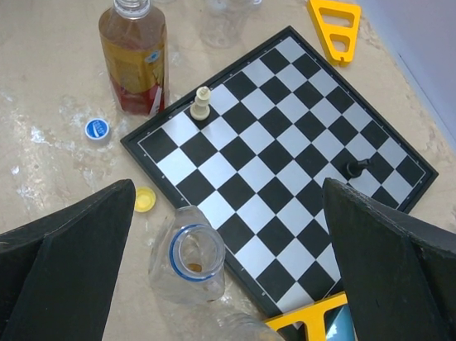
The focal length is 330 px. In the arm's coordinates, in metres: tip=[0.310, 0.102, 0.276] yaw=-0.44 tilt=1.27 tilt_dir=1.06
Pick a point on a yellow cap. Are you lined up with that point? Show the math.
Yellow cap: at (146, 196)
Going straight down, the gripper lands at: (187, 243)
Error right in the picture ≈ -0.052 m
Error up in the picture ≈ 0.053 m
Picture right, in the arm's axes = (cos(yaw), sin(yaw)) = (cos(-0.44), sin(-0.44)) = (0.905, -0.426)
Picture up, in the arm's axes = (-sin(yaw), cos(yaw)) = (0.426, 0.905)
Move = error right × picture right + error up × picture up = -0.052 × (0.905, -0.426) + 0.053 × (0.426, 0.905) = (-0.024, 0.070) m
Goal = tip + move = (0.310, 0.102) + (-0.024, 0.070) = (0.286, 0.172) m
Distance to move = √((-0.024)² + 0.070²) = 0.074 m
Lined up (within 0.02 m)? 0.074 ≥ 0.02, so no
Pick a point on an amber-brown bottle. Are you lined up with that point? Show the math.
Amber-brown bottle: at (133, 31)
Going straight down, the gripper lands at: (187, 243)
Error right in the picture ≈ -0.068 m
Error up in the picture ≈ 0.169 m
Picture right, in the arm's axes = (cos(yaw), sin(yaw)) = (cos(-0.44), sin(-0.44)) = (0.905, -0.426)
Picture up, in the arm's axes = (-sin(yaw), cos(yaw)) = (0.426, 0.905)
Move = error right × picture right + error up × picture up = -0.068 × (0.905, -0.426) + 0.169 × (0.426, 0.905) = (0.010, 0.182) m
Goal = tip + move = (0.310, 0.102) + (0.010, 0.182) = (0.320, 0.284) m
Distance to move = √(0.010² + 0.182²) = 0.182 m
Lined up (within 0.02 m)? 0.182 ≥ 0.02, so no
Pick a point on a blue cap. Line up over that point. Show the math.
Blue cap: at (96, 130)
Going straight down, the gripper lands at: (187, 243)
Error right in the picture ≈ -0.119 m
Error up in the picture ≈ 0.132 m
Picture right, in the arm's axes = (cos(yaw), sin(yaw)) = (cos(-0.44), sin(-0.44)) = (0.905, -0.426)
Picture up, in the arm's axes = (-sin(yaw), cos(yaw)) = (0.426, 0.905)
Move = error right × picture right + error up × picture up = -0.119 × (0.905, -0.426) + 0.132 × (0.426, 0.905) = (-0.051, 0.170) m
Goal = tip + move = (0.310, 0.102) + (-0.051, 0.170) = (0.259, 0.272) m
Distance to move = √((-0.051)² + 0.170²) = 0.177 m
Lined up before the move (within 0.02 m)? 0.177 ≥ 0.02, so no
